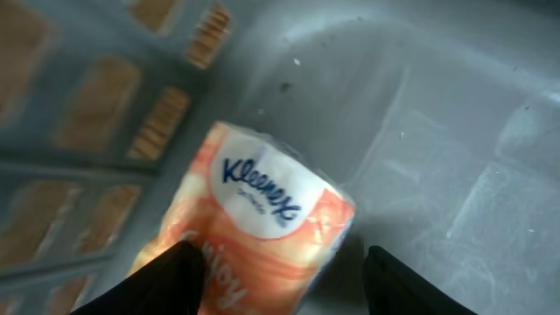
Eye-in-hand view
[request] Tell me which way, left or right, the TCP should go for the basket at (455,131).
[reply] right
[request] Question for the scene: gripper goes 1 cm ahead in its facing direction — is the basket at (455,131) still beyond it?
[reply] yes
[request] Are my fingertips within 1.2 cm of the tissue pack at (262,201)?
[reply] no
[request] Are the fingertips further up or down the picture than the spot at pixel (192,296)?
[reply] up
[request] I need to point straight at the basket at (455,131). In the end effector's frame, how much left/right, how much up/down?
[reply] right 6.1 cm and up 3.7 cm
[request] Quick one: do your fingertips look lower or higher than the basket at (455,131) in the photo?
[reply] lower
